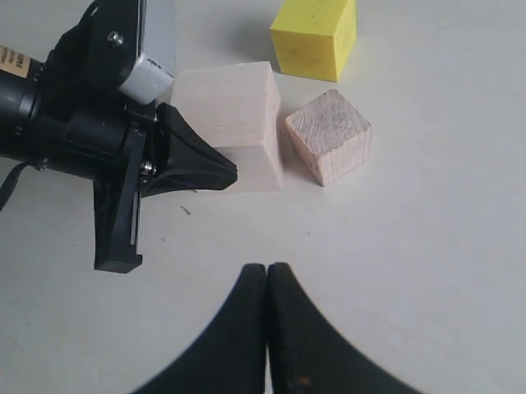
Prompt: If the yellow cube @ 312,37 is struck on the side facing away from the large pale cube @ 226,102, which way does it get knocked from the camera's view, right or left? Answer in JSON.
Response: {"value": "left"}

Prompt: Starting at the yellow cube @ 312,37 and applying the offset to the large pale cube @ 226,102 twice, on which side of the large pale cube @ 226,102 do you land, left or right? Answer in JSON.
Response: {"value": "left"}

